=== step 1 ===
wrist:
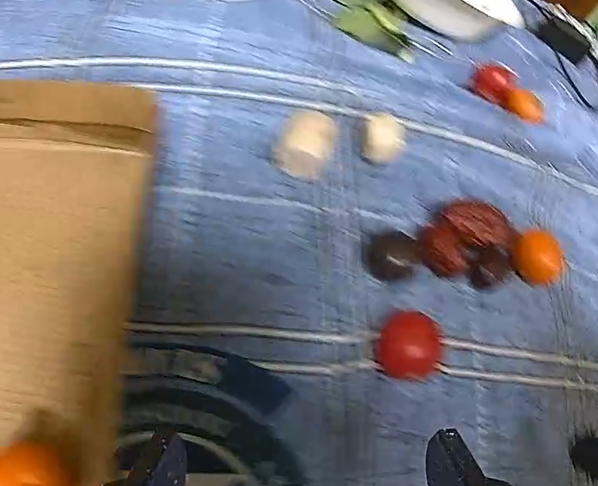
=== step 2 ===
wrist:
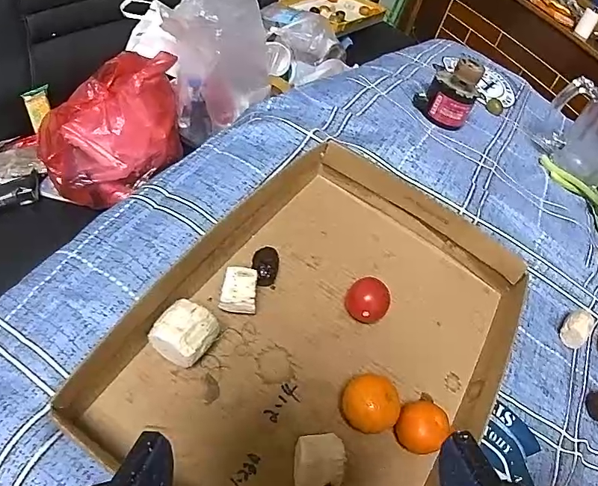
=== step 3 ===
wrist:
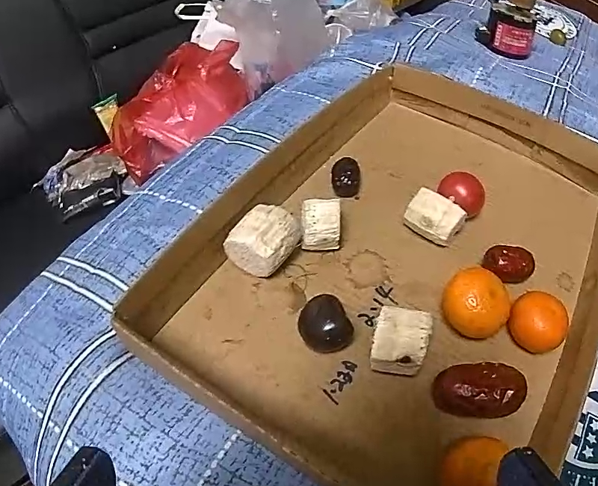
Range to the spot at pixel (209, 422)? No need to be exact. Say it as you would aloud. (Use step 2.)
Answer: twenty-four centimetres
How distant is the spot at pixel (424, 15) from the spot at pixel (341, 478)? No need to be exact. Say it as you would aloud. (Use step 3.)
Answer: fifty-four centimetres
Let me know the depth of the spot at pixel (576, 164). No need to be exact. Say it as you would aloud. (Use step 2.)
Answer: fifty-two centimetres
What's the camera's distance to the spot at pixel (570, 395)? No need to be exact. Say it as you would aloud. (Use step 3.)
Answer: eighteen centimetres
